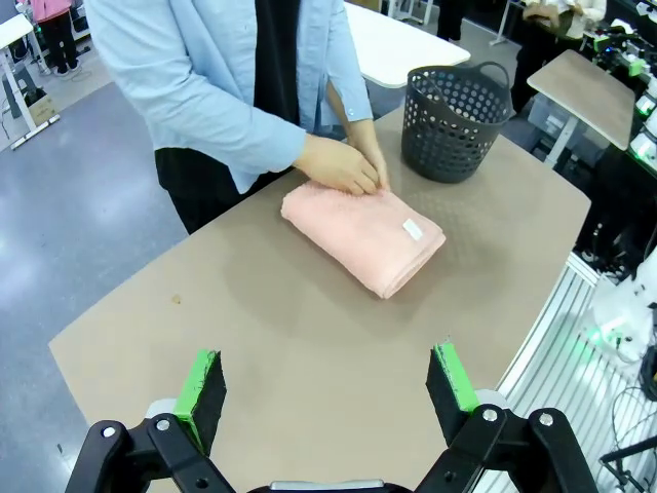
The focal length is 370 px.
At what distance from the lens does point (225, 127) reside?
524 mm

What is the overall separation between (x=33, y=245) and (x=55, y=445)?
113.0 centimetres

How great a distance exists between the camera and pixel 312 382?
545 millimetres

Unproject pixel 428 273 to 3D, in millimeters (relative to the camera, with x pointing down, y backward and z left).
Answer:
(39, -675, -190)

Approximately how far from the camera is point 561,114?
1790 millimetres

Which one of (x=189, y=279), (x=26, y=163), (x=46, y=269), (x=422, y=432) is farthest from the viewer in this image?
(x=26, y=163)

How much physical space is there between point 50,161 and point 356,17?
217.3 centimetres

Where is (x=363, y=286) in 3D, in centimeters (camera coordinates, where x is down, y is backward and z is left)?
(5.9, -65.0, -6.5)

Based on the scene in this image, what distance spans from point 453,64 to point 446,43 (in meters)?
0.217

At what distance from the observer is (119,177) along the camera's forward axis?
6.425 ft

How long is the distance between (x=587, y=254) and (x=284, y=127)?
81.25 inches

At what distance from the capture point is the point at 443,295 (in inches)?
25.64

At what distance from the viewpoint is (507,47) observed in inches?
144.83

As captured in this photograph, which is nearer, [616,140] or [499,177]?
[499,177]

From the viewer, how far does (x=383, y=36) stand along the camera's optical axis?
134.3cm

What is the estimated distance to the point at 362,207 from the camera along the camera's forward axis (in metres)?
0.668

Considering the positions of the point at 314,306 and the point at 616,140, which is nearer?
the point at 314,306

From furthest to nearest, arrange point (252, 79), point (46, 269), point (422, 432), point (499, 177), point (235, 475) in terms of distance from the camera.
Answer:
point (46, 269) > point (499, 177) > point (252, 79) > point (422, 432) > point (235, 475)

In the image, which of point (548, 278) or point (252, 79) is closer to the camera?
point (252, 79)

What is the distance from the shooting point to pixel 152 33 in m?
0.421

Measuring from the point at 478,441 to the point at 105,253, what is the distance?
1957 millimetres

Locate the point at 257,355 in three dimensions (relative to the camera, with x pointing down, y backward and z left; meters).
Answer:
(0.162, -0.562, 0.109)

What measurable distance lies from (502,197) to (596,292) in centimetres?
41.5
